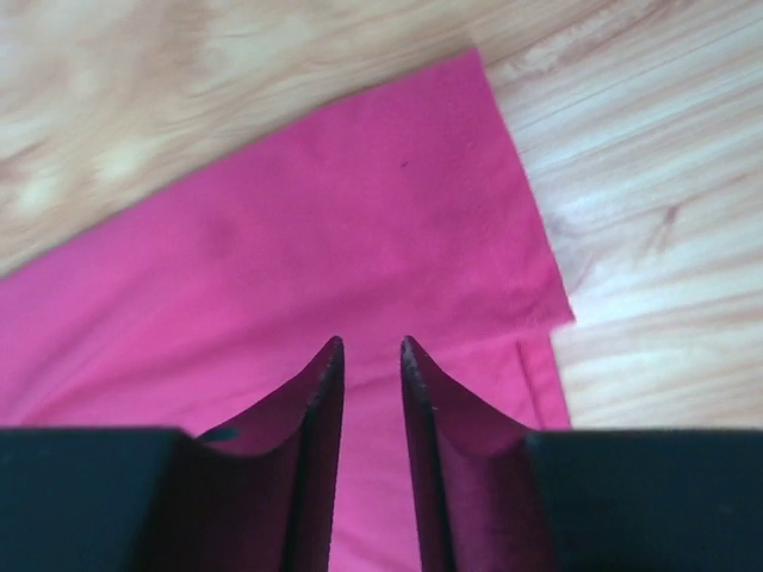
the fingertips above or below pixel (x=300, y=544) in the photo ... above
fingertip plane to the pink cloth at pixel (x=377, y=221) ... 5.6cm
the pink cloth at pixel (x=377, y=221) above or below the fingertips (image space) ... above
